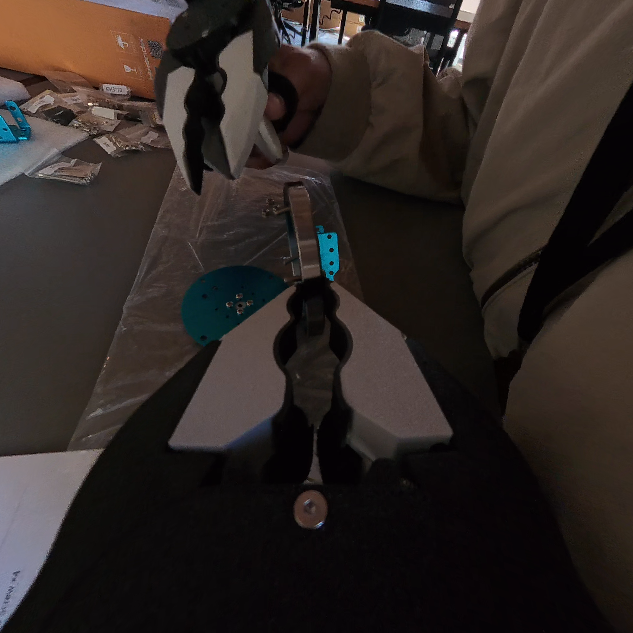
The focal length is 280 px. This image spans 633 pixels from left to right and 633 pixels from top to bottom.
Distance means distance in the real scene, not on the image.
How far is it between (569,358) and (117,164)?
0.410 metres

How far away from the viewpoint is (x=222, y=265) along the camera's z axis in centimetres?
23.3

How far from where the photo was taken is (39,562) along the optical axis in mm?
120

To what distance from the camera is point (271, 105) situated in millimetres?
196

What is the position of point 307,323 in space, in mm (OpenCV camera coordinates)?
(-5, 4, 152)

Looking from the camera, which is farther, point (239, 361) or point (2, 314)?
point (2, 314)

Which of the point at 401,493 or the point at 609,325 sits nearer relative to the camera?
the point at 401,493

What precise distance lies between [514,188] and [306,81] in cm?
19.0

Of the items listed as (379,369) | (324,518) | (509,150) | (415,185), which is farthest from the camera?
(415,185)

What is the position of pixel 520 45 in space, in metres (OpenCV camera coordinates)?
(0.162, -0.215, 0.222)

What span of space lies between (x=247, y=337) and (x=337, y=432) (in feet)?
0.333

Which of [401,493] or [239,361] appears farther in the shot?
[239,361]

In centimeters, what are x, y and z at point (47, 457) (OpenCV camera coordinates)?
(-13.3, 7.0, 14.1)

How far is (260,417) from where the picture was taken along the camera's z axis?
7.0 cm

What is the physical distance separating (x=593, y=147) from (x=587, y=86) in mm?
36

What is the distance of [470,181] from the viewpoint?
0.314 metres

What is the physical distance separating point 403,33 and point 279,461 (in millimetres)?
2538

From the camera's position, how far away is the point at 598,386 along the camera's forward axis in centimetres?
13.4

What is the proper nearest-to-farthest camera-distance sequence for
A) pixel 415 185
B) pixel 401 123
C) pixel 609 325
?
1. pixel 609 325
2. pixel 401 123
3. pixel 415 185

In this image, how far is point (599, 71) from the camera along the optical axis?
0.153 metres

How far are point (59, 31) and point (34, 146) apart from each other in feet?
0.618

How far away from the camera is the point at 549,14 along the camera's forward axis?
18.4cm

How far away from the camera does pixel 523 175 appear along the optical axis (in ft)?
0.669
